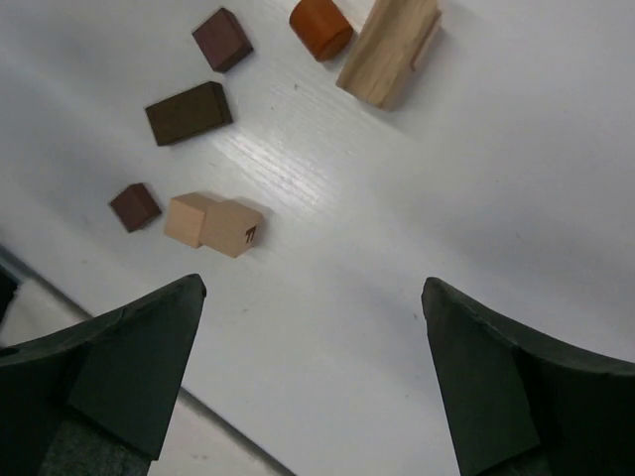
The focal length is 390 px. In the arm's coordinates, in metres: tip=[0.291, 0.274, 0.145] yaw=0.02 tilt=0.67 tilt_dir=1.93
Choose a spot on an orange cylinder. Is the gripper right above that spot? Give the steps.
Orange cylinder: pixel (316, 20)
Where the gripper would land: (369, 216)
Gap right in the picture ≈ -0.030 m
Gap up in the picture ≈ 0.122 m
Picture right, in the arm's axes = (cos(yaw), sin(yaw)) = (cos(0.02), sin(0.02)) = (1.000, 0.020)
Picture up, in the arm's axes = (-sin(yaw), cos(yaw)) = (-0.020, 1.000)
Move = gap right × picture right + gap up × picture up = -0.030 × (1.000, 0.020) + 0.122 × (-0.020, 1.000) = (-0.032, 0.121) m
New position = tip + move = (0.291, 0.274) + (-0.032, 0.121) = (0.259, 0.395) m
Length of the move = √((-0.032)² + 0.121²) = 0.125 m
Lined up (within 0.02 m)? 0.125 ≥ 0.02, so no
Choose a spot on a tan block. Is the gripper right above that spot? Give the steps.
Tan block: pixel (230, 223)
Where the gripper would land: (369, 216)
Gap right in the picture ≈ -0.094 m
Gap up in the picture ≈ -0.005 m
Picture right, in the arm's axes = (cos(yaw), sin(yaw)) = (cos(0.02), sin(0.02)) = (1.000, 0.020)
Picture up, in the arm's axes = (-sin(yaw), cos(yaw)) = (-0.020, 1.000)
Move = gap right × picture right + gap up × picture up = -0.094 × (1.000, 0.020) + (-0.005) × (-0.020, 1.000) = (-0.094, -0.007) m
New position = tip + move = (0.291, 0.274) + (-0.094, -0.007) = (0.197, 0.267) m
Length of the move = √((-0.094)² + (-0.007)²) = 0.094 m
Lined up (within 0.02 m)? 0.094 ≥ 0.02, so no
